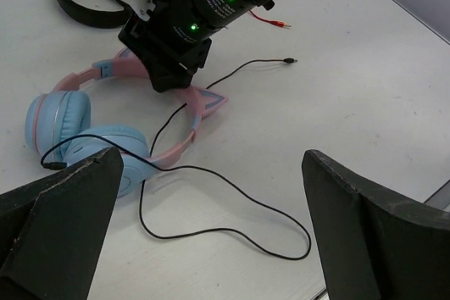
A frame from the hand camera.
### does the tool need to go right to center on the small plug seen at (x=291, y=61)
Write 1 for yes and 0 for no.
1

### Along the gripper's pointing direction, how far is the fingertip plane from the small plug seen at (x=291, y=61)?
approximately 346 mm

